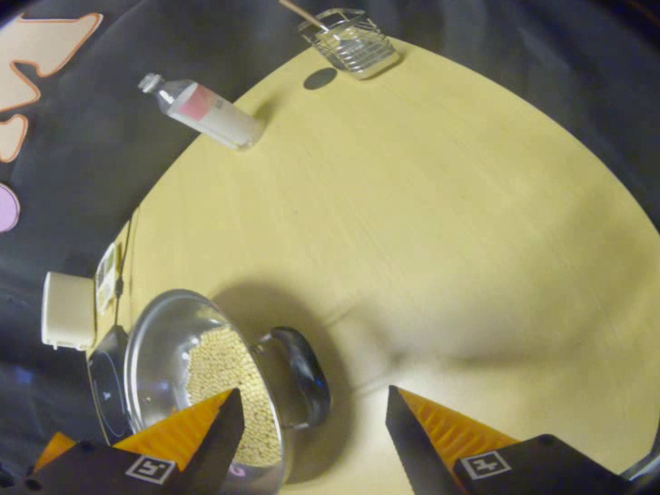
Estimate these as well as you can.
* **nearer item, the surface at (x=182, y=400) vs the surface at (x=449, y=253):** The surface at (x=449, y=253).
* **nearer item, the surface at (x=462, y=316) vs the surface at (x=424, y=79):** The surface at (x=462, y=316).
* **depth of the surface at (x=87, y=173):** 425 mm.
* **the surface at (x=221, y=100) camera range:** 318 mm.
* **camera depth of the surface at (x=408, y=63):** 291 mm.
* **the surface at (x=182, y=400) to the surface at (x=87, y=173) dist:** 526 mm.
